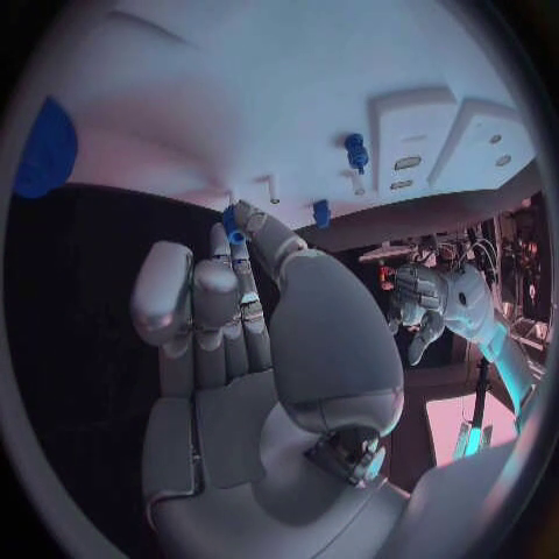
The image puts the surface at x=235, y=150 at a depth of 8.9 centimeters.
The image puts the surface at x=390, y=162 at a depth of 9.0 centimeters.
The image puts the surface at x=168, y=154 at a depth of 7.5 centimeters.
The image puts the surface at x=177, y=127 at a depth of 6.0 centimeters.
